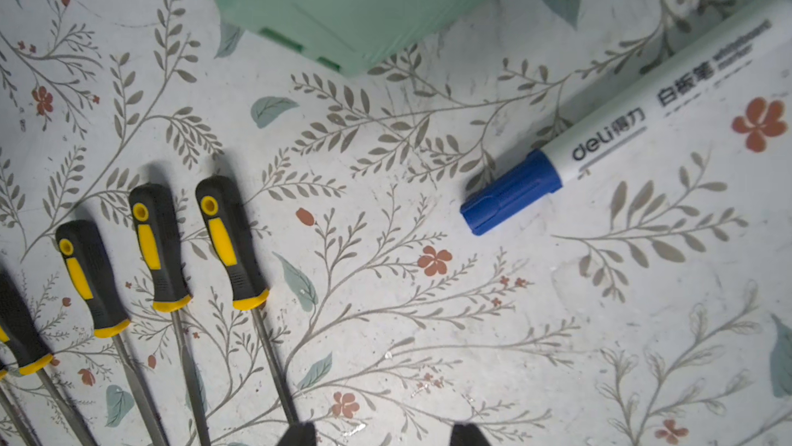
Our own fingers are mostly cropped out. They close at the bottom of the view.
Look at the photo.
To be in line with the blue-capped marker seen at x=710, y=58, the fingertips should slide 10.6 centimeters right.
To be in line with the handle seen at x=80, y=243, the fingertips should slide 16.6 centimeters left.
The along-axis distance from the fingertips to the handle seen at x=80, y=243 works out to 11.0 centimeters.
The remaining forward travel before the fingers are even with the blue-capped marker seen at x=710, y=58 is 7.0 centimeters.
